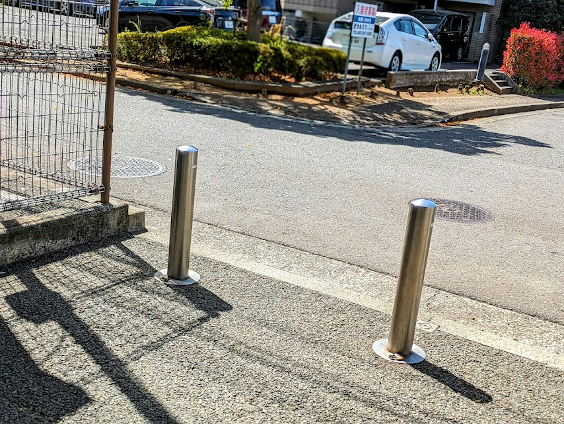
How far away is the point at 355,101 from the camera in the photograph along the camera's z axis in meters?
14.6

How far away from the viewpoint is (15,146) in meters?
7.15

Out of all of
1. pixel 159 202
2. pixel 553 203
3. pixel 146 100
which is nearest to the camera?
pixel 159 202

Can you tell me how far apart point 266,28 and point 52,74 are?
23429 mm

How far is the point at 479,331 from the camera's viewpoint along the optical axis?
436cm

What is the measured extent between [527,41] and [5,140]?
1887 cm

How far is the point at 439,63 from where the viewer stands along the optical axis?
20422 mm

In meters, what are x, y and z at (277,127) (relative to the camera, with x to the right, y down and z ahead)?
(-0.08, -1.43, 11.17)

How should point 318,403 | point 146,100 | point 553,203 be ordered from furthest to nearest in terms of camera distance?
point 146,100 → point 553,203 → point 318,403

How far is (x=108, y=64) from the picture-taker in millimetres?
4902

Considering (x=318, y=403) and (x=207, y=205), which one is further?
(x=207, y=205)

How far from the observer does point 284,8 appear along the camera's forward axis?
35.2 meters

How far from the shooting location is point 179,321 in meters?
4.01

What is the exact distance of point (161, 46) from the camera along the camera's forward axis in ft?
50.2

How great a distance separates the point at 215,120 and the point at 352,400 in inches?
327

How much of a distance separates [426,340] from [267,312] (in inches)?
40.1

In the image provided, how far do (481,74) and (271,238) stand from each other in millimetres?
16732

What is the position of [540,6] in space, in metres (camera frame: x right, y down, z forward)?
(11.65, -9.25, 29.69)

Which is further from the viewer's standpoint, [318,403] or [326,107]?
[326,107]

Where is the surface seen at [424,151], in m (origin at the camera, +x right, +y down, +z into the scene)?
(2.31, -0.99, 10.67)

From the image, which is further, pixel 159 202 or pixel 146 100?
pixel 146 100

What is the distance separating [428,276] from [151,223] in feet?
7.91

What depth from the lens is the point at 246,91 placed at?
1427cm
